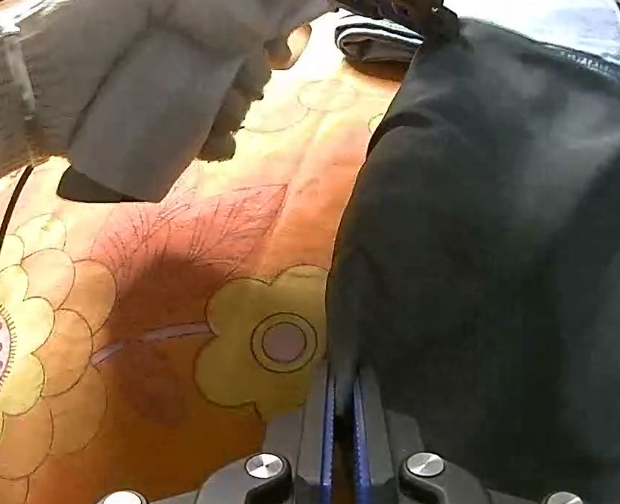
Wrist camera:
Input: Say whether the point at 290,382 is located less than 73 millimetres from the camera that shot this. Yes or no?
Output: No.
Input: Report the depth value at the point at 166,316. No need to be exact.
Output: 192 millimetres.
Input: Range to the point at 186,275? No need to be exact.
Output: 205 millimetres.
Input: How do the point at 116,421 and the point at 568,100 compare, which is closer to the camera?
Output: The point at 116,421.
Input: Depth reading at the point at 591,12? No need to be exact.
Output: 292 millimetres.
